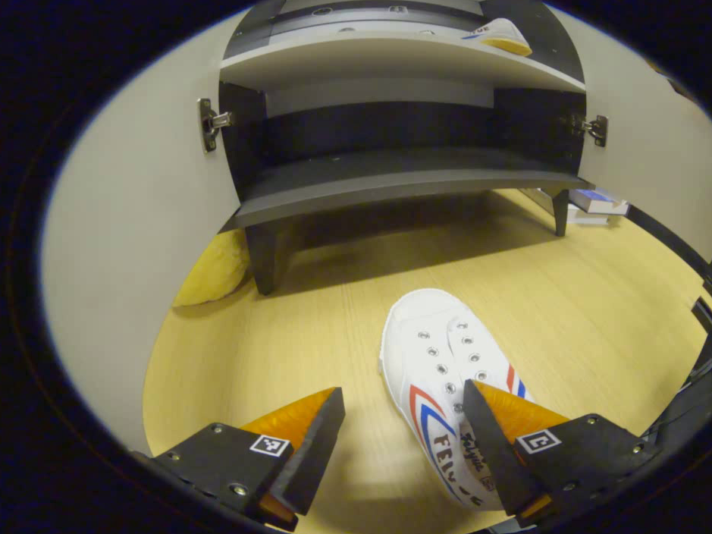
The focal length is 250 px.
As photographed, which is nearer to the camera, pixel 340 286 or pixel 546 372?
pixel 546 372

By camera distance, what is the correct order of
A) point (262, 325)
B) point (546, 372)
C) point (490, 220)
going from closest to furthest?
point (546, 372) → point (262, 325) → point (490, 220)

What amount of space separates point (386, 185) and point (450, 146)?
295mm

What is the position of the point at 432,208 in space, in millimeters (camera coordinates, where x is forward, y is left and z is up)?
(414, -137, 121)

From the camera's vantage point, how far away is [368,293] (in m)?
0.27

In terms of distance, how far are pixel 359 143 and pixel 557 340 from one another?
469 mm

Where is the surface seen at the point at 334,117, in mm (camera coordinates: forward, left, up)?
(374, 56, 313)

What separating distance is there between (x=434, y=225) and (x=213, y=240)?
12.59 inches

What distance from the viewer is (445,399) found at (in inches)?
5.05

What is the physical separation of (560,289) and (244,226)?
14.10 inches

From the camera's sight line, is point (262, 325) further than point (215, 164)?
Yes

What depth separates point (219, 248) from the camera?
0.853 ft

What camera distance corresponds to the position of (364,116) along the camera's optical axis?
0.38m

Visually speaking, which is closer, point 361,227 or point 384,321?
point 384,321

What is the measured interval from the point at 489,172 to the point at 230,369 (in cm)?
38.0

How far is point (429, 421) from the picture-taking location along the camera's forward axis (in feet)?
0.39

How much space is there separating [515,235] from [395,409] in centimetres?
32.4

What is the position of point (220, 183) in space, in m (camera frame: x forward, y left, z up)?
(0.181, 0.125, 0.082)

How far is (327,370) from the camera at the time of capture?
20.1 centimetres

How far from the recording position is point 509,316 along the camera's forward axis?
0.20m

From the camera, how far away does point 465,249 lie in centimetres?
30.5

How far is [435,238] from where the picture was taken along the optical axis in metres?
0.34

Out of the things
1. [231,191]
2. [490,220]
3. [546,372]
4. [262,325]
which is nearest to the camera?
[546,372]
